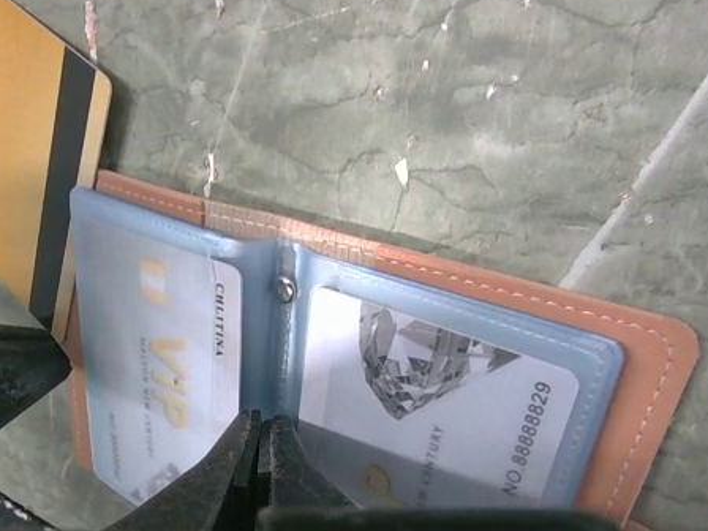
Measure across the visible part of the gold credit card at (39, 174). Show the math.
Actual span ≈ 8.4 cm
Opposite edges: (31, 311), (49, 31)
Apparent span = sqrt((49 - 31)^2 + (311 - 31)^2) = 281 px
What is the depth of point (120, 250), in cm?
15.4
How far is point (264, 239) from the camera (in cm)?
13.7
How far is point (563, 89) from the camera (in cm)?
9.9
